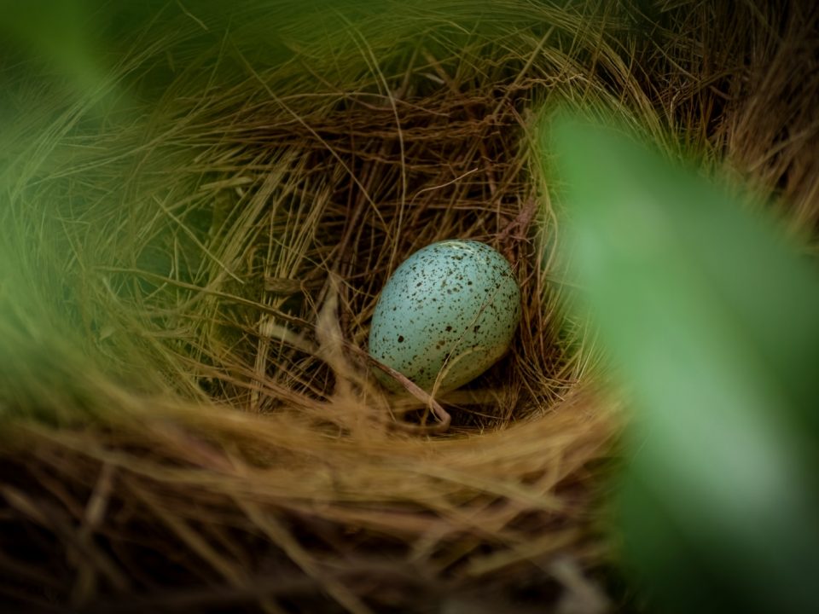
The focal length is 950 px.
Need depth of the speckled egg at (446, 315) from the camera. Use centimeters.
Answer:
14.4cm
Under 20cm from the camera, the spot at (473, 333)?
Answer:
yep
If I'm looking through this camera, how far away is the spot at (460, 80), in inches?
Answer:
6.5in
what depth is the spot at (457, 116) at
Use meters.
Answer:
0.166m
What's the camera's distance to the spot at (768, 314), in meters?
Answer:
0.103m
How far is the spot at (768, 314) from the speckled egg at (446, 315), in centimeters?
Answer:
5.2cm
